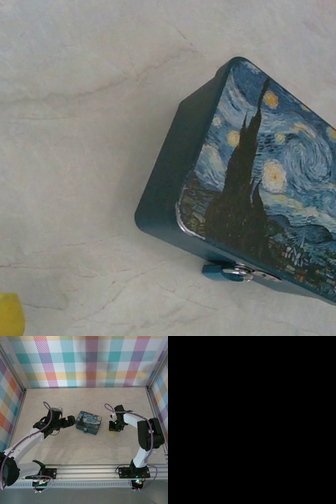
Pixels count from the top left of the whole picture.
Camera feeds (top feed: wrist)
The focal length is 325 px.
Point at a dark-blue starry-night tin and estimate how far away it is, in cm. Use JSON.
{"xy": [277, 186], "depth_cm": 22.0}
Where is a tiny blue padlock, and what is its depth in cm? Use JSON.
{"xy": [235, 272], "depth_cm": 23.9}
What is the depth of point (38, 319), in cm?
20.6
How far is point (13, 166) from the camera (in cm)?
21.2
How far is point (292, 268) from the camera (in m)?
0.217
